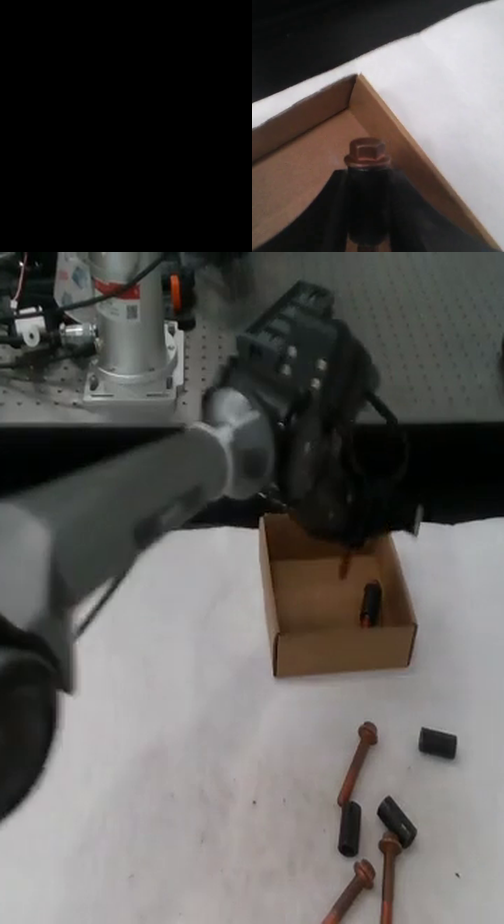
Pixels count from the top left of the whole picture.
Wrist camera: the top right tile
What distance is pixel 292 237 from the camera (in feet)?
0.221

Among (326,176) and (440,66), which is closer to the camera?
(326,176)

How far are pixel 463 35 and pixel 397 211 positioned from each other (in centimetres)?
25.5

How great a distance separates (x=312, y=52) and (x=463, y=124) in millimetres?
162

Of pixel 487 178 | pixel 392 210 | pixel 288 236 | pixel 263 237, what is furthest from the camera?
pixel 487 178

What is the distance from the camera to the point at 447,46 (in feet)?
0.927

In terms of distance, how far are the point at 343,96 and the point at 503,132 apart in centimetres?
15.5

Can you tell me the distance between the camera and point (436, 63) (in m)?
0.273

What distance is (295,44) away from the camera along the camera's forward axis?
253 mm

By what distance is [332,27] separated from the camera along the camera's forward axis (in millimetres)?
270

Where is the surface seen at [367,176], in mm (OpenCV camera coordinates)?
(-4, 19, 101)

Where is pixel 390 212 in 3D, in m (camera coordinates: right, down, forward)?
(0.005, 0.034, 0.106)

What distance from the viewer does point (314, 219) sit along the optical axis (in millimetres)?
76

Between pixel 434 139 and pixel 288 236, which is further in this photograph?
pixel 434 139

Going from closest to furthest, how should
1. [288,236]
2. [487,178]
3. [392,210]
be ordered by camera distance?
[288,236], [392,210], [487,178]

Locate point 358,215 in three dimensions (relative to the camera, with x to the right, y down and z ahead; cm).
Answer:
(-0.8, 3.5, 10.3)

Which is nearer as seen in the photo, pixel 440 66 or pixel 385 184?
pixel 385 184

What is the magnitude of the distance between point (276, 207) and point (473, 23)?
27.7cm

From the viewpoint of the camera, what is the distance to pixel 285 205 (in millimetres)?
195

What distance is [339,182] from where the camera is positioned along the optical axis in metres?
0.099

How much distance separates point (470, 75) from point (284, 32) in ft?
0.641

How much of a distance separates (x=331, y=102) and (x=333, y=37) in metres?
0.092

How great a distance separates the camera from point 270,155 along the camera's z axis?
0.678ft
